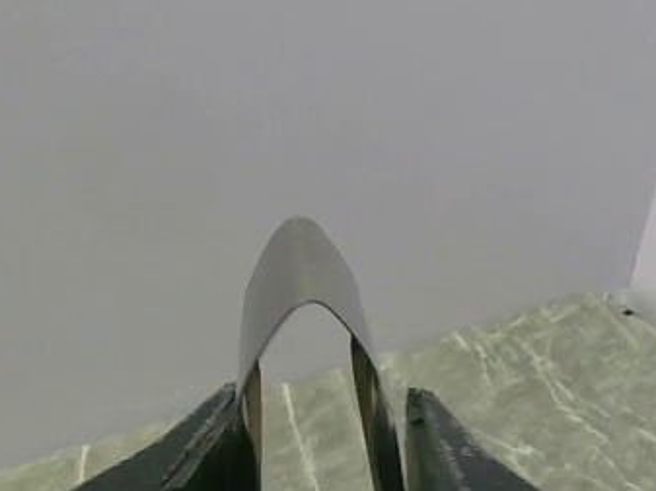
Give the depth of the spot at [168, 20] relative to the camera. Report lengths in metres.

The spot at [168, 20] has a depth from the camera of 0.428 m.

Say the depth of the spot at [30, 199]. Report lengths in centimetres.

The camera is separated from the spot at [30, 199] by 43.4 cm.

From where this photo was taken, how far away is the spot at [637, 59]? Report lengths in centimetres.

The spot at [637, 59] sits 61.0 cm from the camera.

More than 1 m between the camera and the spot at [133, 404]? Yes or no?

No.

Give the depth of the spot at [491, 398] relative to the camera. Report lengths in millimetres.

The camera sees the spot at [491, 398] at a depth of 574 mm.

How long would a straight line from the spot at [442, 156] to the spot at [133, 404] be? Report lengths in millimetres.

The actual distance between the spot at [442, 156] and the spot at [133, 404] is close to 281 mm.

